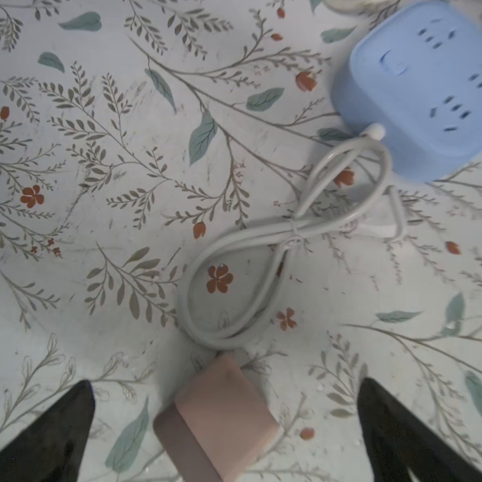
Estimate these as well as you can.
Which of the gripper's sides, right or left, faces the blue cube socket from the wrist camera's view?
right
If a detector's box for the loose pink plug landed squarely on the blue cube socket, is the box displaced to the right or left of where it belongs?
right
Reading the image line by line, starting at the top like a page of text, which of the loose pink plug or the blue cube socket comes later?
the loose pink plug
